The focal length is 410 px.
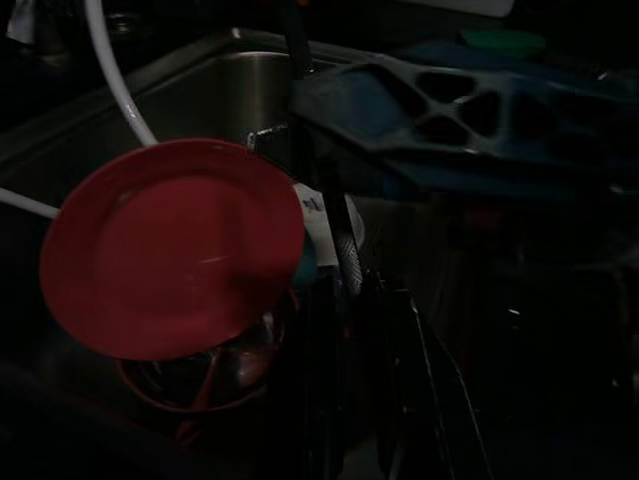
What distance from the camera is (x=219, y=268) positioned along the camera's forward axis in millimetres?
350

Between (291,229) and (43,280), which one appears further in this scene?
(291,229)

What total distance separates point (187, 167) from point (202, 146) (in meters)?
0.024

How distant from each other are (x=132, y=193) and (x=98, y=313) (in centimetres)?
9.0

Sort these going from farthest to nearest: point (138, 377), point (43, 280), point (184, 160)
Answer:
point (138, 377) → point (184, 160) → point (43, 280)

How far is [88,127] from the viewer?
370 mm

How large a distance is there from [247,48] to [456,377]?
0.547 metres

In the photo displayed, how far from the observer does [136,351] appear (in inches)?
12.11

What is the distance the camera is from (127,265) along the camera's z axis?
11.92 inches

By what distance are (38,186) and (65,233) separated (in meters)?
0.112

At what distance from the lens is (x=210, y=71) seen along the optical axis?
0.493 m

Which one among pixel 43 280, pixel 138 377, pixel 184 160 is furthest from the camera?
pixel 138 377

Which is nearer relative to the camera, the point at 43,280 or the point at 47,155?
the point at 43,280

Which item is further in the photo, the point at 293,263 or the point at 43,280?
the point at 293,263

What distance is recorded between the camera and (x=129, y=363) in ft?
1.098

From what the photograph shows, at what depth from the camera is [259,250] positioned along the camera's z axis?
1.169 ft

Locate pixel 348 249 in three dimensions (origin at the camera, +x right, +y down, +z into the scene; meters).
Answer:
(0.005, 0.002, 0.099)

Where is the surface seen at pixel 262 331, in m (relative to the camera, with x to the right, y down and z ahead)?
(-0.063, 0.090, 0.397)

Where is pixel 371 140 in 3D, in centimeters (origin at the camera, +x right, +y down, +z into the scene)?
(0.7, -1.6, 6.7)

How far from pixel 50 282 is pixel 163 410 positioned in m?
0.145

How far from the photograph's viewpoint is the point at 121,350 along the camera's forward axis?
29.6 cm

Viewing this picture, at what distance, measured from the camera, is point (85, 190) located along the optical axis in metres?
0.256
